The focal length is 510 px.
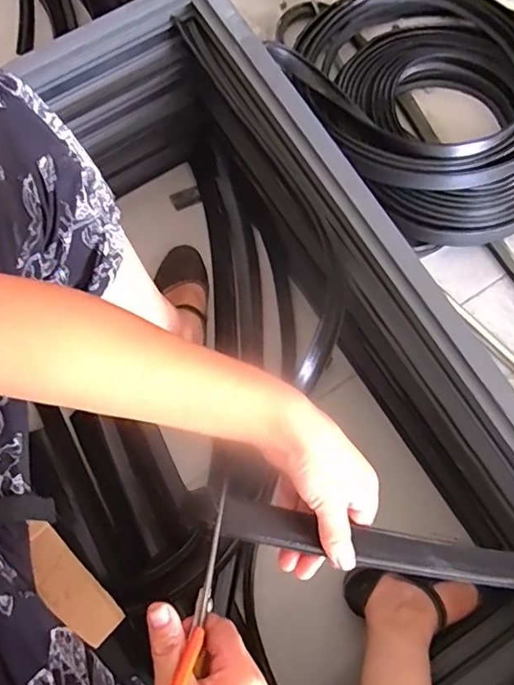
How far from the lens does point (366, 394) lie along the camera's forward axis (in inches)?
32.93

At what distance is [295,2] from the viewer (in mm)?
1023

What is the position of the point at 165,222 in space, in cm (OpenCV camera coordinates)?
(-15.7, -20.7, 90.9)

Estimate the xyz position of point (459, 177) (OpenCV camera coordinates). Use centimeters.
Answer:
(33.3, -27.0, 84.9)

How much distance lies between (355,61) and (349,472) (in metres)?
0.831

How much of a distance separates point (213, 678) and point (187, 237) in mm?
713

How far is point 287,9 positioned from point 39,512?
0.993 metres

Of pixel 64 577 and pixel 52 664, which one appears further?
pixel 64 577

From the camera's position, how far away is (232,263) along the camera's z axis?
0.895 m

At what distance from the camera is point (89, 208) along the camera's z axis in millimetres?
527

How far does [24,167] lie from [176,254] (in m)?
0.442

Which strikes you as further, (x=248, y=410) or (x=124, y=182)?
(x=124, y=182)

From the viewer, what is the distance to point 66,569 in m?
0.548

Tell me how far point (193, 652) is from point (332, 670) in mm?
531

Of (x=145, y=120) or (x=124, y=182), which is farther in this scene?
(x=124, y=182)

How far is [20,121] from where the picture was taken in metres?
0.438

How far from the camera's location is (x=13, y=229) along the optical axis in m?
0.447

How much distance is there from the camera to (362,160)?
84.2 centimetres

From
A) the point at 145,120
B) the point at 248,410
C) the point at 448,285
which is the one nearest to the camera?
the point at 248,410

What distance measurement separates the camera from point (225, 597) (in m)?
0.734

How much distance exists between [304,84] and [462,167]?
29.6cm

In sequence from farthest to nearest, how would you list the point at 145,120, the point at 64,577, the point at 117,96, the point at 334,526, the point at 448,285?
the point at 448,285 → the point at 145,120 → the point at 117,96 → the point at 64,577 → the point at 334,526

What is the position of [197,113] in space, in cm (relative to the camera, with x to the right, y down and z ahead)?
(-9.9, -38.0, 88.5)
